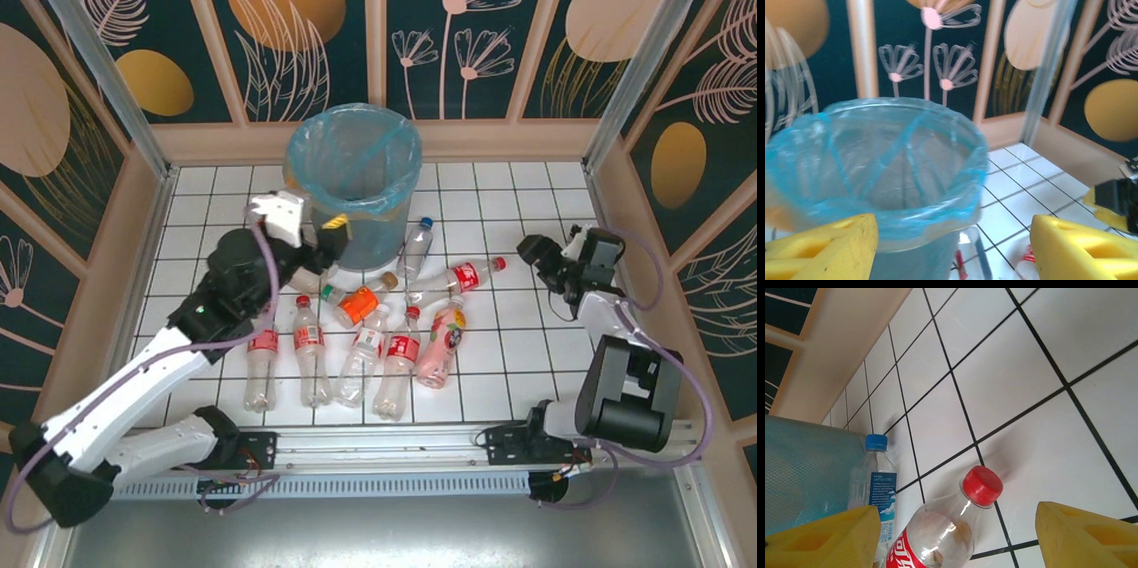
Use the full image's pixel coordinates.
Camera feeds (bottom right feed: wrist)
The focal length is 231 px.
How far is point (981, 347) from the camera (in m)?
0.251
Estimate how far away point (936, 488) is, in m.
0.270
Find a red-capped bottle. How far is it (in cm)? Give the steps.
Location: (946, 527)
Edges: (921, 507), (974, 544)
Apparent size = √((974 − 921)² + (544 − 507)²) = 65 px
Physical size ≈ 5.6 cm
Distance from the camera = focal length × physical size / apparent size = 231 × 5.6 / 65 = 19.9 cm
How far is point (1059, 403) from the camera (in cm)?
18.3
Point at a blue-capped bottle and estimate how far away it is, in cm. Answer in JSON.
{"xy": [876, 480], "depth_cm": 29.6}
